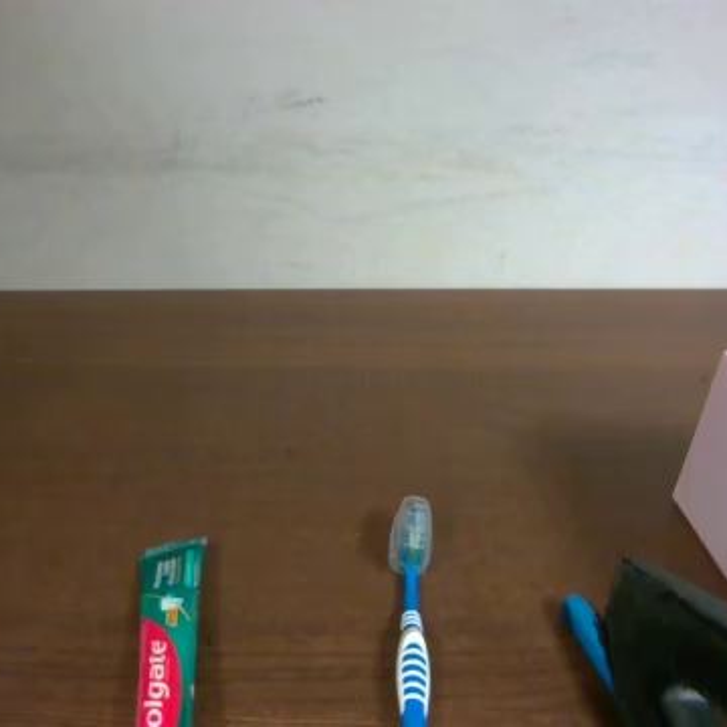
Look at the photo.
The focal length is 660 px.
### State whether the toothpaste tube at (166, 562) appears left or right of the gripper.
Left, I think.

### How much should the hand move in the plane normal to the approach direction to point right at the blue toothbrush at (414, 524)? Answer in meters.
To line the gripper up with the blue toothbrush at (414, 524) in its own frame, it should move 0.061 m to the right and 0.139 m down.

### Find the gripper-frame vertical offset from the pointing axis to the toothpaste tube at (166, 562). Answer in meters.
The up/down move of the end effector in its own frame that lines it up with the toothpaste tube at (166, 562) is 0.152 m down.

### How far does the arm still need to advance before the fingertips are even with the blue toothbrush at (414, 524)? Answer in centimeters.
Roughly 18.4 cm ahead of the tips.

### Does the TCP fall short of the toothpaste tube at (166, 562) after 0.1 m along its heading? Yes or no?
yes

